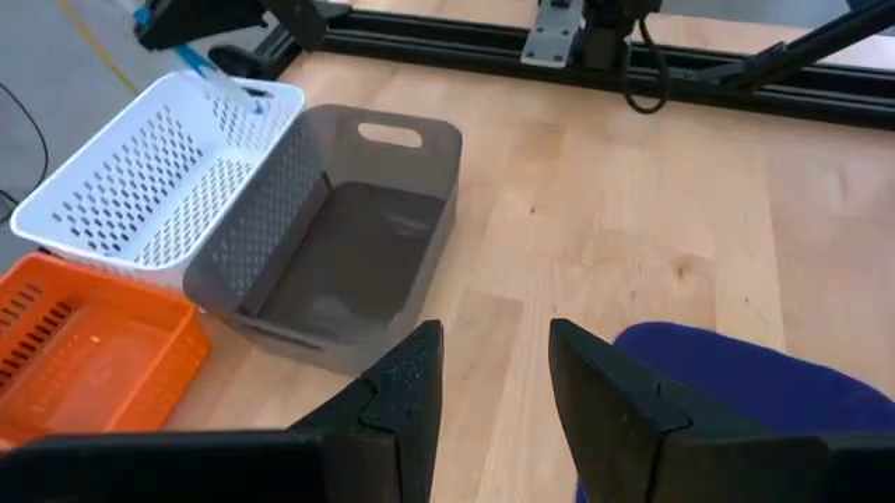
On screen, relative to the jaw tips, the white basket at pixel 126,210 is higher.
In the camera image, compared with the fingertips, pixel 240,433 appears lower.
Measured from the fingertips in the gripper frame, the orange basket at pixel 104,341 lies 27 cm left, 12 cm down and 20 cm forward.
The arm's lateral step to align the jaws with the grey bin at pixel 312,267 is 13 cm left.
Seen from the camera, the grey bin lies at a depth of 38 cm.
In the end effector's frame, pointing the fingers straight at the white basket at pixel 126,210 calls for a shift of 29 cm left and 4 cm down.
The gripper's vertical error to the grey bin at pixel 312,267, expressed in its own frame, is 8 cm down.
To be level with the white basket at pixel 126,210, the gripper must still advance 27 cm.
